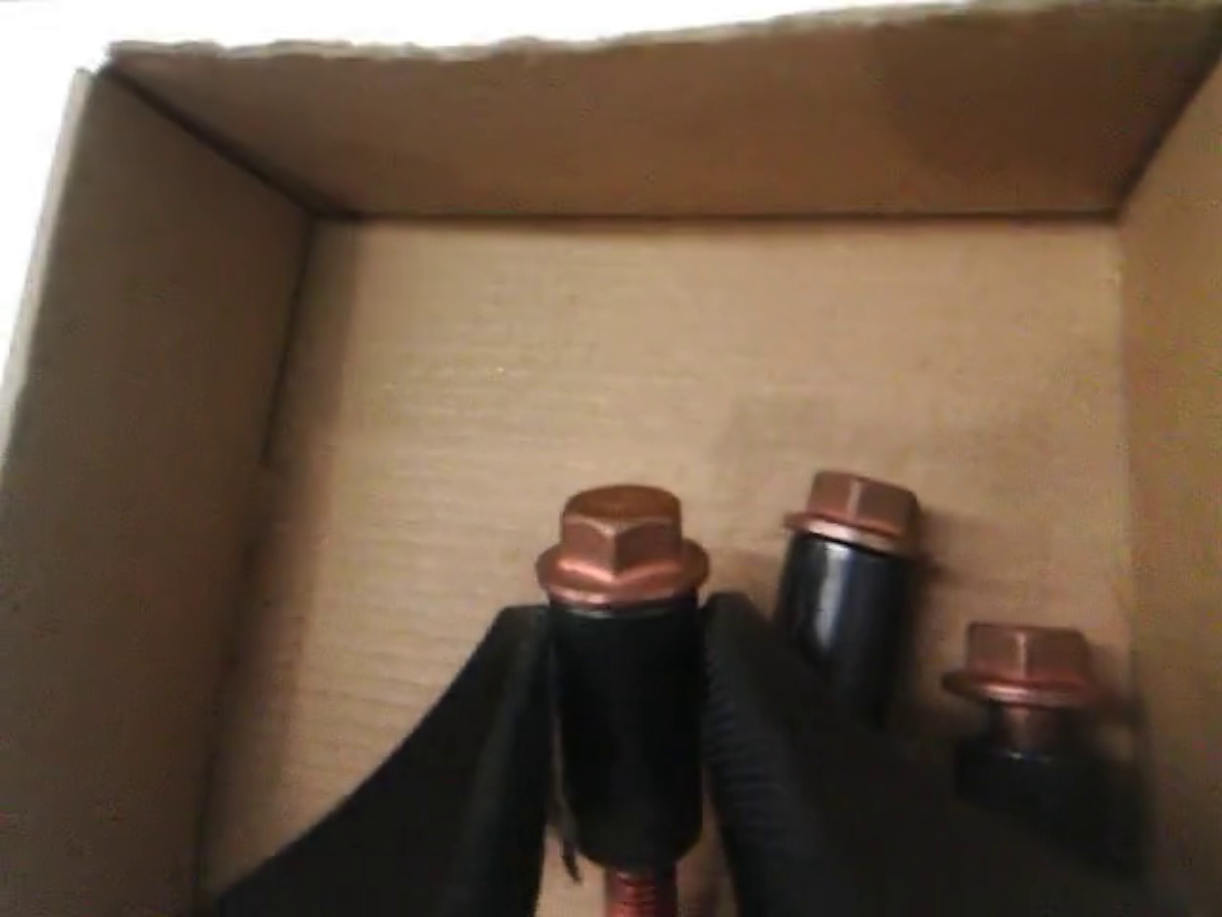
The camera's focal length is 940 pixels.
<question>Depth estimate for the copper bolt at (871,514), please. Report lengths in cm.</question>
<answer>About 13 centimetres.</answer>
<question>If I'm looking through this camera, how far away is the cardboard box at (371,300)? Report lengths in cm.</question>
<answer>Approximately 17 centimetres.</answer>
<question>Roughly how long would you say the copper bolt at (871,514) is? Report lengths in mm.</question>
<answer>That's around 15 millimetres.</answer>
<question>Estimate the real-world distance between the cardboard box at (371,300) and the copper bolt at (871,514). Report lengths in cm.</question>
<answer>My estimate is 10 centimetres.</answer>
